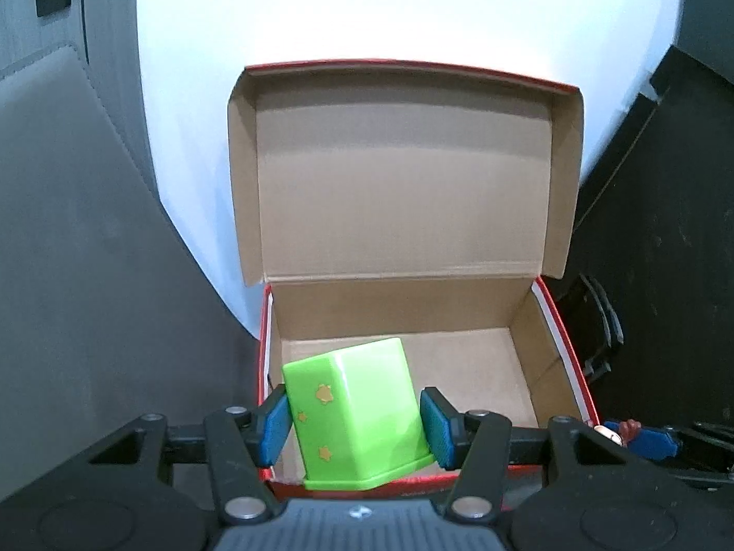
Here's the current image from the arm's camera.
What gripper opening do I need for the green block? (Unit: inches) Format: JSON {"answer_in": 1.8}
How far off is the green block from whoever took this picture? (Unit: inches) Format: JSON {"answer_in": 5.1}
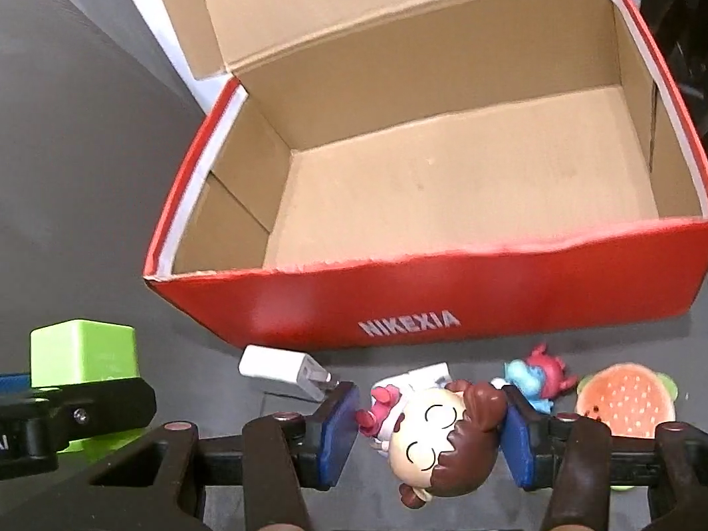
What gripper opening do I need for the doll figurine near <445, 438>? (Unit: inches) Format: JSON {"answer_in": 1.1}
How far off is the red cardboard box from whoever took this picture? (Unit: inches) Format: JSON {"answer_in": 15.7}
